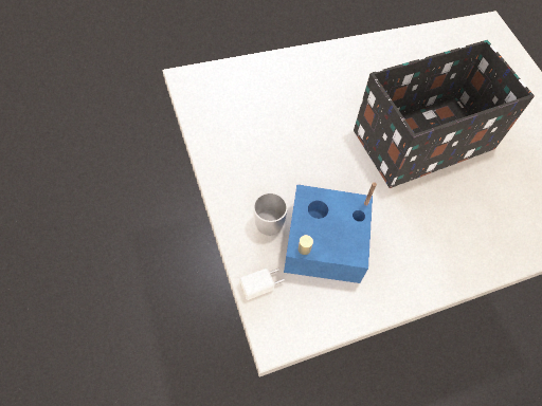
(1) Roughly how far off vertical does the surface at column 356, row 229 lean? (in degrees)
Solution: Approx. 90°
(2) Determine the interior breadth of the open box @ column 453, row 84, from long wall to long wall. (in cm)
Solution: Approx. 13 cm
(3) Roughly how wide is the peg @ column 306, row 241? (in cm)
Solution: Approx. 2 cm
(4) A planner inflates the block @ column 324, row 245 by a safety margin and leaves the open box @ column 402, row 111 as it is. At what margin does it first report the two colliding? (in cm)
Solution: Approx. 7 cm
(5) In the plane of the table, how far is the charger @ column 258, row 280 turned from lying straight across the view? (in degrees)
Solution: Approx. 22°
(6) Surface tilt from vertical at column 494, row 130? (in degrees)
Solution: Approx. 0°
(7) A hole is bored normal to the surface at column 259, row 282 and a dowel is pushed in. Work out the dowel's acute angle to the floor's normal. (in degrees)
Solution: Approx. 2°
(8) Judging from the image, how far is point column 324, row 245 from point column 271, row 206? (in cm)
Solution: Approx. 13 cm
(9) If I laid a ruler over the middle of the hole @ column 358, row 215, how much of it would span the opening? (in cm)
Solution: Approx. 2 cm
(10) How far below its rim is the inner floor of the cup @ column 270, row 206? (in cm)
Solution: Approx. 5 cm
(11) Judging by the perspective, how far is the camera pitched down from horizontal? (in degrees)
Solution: Approx. 60°
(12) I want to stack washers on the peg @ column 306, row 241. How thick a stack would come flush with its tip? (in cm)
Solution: Approx. 3 cm
